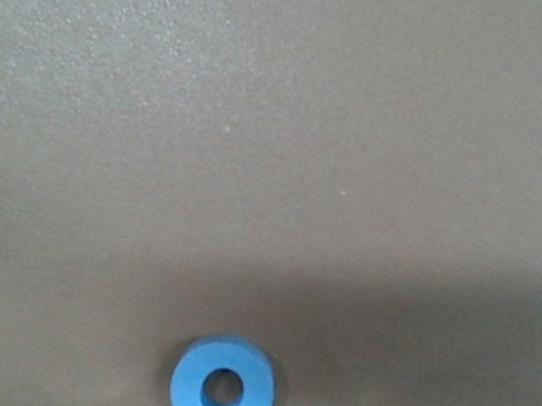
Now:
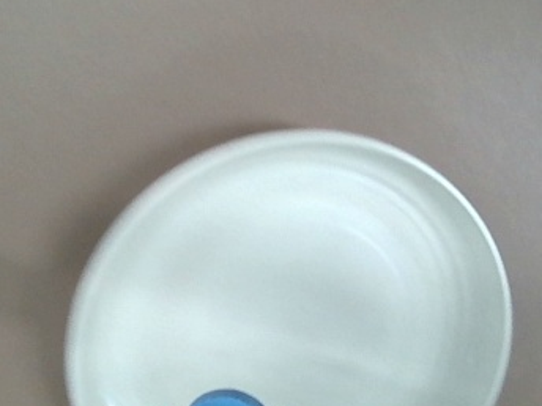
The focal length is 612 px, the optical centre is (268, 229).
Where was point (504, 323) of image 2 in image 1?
out of view
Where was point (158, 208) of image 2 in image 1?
out of view
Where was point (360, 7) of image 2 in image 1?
out of view
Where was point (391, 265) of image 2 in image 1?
out of view
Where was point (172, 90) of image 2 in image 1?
out of view
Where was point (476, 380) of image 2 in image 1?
out of view
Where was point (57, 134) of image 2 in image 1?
out of view
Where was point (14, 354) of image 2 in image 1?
out of view
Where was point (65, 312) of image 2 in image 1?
out of view
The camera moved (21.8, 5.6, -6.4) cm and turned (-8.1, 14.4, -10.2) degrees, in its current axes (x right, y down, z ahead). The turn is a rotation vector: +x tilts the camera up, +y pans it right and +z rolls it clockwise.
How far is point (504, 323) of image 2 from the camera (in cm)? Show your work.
Match in image 1: out of view, so can't triangulate
Depth by eye ≈ 28.2 cm
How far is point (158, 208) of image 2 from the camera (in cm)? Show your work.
Match in image 1: out of view, so can't triangulate
Depth by eye ≈ 24.5 cm
